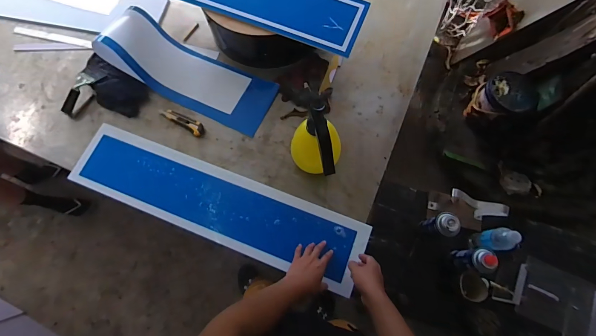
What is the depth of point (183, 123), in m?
0.972
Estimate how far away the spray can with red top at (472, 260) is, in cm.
91.1
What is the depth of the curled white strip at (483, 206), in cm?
96.4
